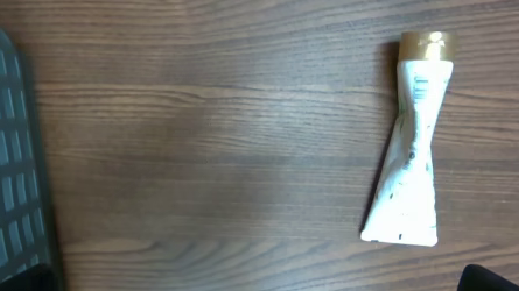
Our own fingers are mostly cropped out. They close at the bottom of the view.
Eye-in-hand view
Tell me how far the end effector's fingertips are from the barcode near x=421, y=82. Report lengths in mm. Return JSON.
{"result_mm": 298}

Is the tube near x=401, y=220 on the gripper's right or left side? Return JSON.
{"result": "right"}

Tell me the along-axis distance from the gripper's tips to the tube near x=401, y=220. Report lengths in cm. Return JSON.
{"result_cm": 23.6}

